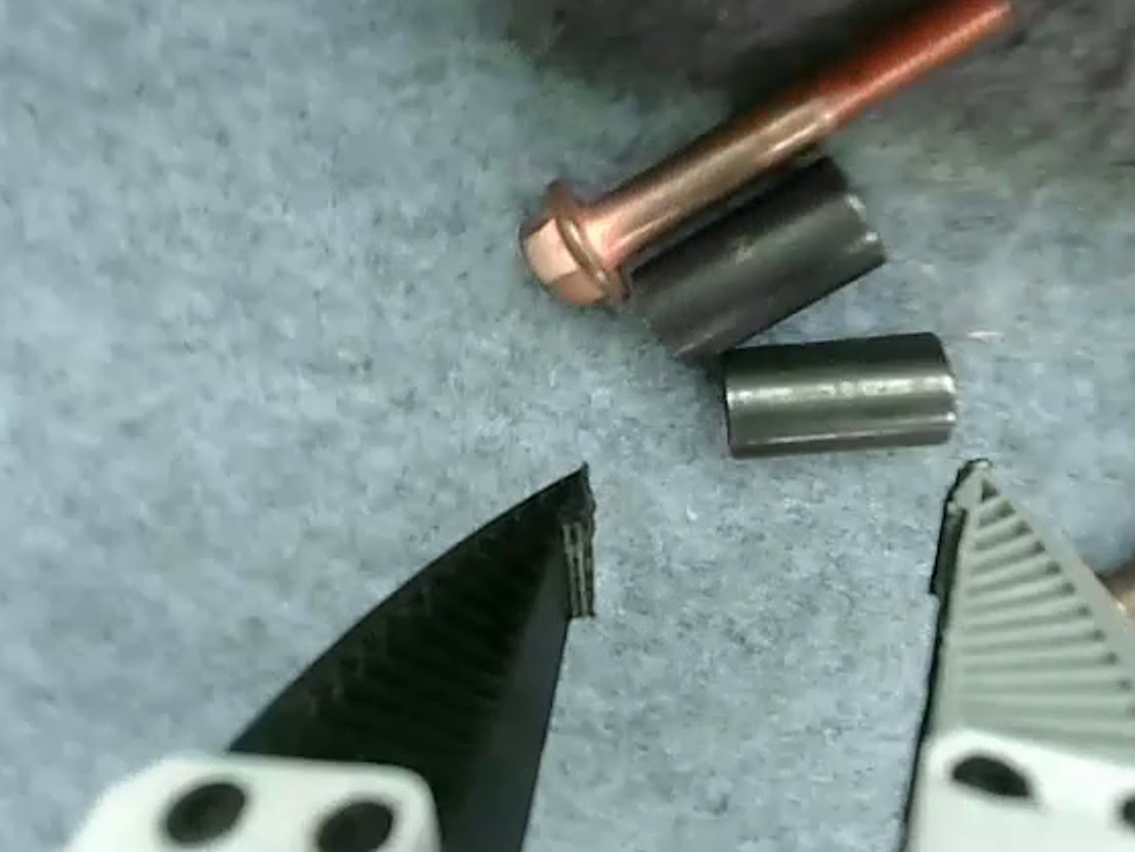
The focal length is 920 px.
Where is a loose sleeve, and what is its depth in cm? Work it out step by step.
Position in the image: (836, 394)
Endpoints: (726, 403), (953, 386)
Size in pixels = √((953 - 726)² + (403 - 386)²) = 228 px
Real size ≈ 3.4 cm
Depth = focal length · real size / size in pixels = 920 · 3.4 / 228 = 13.7 cm
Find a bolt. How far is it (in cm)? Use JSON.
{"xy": [773, 137], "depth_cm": 12.9}
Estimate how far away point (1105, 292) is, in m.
0.146
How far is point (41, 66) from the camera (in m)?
0.137
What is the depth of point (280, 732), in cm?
8.2
